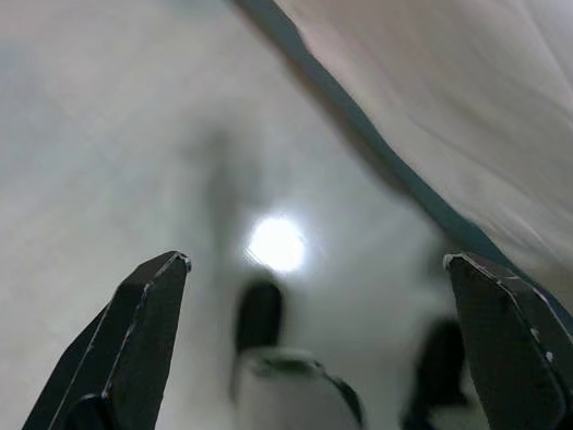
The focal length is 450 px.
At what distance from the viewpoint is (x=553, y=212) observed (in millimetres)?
369

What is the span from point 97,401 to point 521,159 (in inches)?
14.69

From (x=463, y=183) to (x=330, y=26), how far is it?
0.688 feet

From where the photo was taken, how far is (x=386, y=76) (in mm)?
432

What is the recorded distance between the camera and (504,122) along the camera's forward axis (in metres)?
0.345

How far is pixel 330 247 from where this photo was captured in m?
0.746

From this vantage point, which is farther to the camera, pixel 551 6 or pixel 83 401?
pixel 551 6

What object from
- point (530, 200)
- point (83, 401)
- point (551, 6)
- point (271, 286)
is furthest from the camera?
point (271, 286)

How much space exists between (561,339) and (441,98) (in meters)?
0.348

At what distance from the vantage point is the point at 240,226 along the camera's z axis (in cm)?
74.0

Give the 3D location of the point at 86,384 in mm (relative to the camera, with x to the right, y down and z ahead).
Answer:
(-30, 26, 68)

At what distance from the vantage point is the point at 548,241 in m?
0.402

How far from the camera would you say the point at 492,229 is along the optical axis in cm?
46.2

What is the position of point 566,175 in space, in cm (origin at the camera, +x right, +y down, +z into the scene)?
(21.2, -3.0, 33.2)

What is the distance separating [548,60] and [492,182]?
0.141 m

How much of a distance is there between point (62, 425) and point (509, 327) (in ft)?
0.245

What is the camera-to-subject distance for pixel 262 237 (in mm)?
742

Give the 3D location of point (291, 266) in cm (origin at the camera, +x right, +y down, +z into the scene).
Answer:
(0.9, 8.7, 74.6)

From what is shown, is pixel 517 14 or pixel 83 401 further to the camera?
pixel 517 14

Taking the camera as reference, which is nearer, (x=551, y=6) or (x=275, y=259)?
(x=551, y=6)

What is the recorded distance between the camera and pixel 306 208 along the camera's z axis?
74.5 centimetres

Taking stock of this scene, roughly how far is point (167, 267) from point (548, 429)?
0.255 feet

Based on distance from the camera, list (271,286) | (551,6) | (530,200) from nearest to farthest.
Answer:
(551,6) → (530,200) → (271,286)
